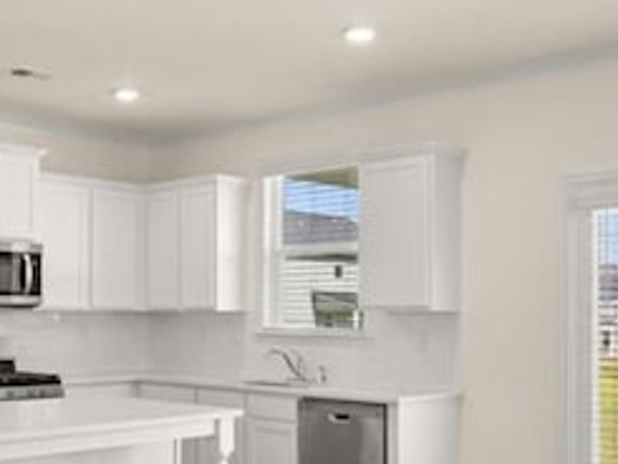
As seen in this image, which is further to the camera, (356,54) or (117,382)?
(117,382)

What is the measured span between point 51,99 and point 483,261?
2.83 m

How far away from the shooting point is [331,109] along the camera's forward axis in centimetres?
649

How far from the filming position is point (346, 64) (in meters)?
5.43

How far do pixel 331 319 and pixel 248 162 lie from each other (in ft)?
4.35

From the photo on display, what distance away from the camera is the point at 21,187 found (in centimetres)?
626

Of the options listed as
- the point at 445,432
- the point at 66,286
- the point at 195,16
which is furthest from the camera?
the point at 66,286

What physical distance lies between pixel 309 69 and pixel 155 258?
7.37 ft

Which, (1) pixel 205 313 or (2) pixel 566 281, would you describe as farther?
(1) pixel 205 313

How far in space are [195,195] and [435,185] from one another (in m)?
1.97

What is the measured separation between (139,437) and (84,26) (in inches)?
76.8

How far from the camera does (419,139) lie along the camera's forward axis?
236 inches

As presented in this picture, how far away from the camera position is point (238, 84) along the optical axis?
586cm

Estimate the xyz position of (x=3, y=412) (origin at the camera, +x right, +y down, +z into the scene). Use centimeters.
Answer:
(-131, 77, 415)

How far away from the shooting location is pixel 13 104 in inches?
251

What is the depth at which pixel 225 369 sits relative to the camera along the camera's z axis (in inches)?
277

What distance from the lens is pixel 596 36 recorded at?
16.3ft

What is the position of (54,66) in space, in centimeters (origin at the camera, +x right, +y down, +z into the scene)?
(-139, -89, 542)

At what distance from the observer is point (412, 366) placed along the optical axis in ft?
19.5

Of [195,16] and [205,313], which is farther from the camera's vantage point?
[205,313]

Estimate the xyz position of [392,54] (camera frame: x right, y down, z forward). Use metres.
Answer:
(0.42, -0.90, 5.23)

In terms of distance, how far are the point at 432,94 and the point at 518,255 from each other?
113 cm

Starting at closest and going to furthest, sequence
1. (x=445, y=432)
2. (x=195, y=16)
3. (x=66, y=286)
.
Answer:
(x=195, y=16)
(x=445, y=432)
(x=66, y=286)
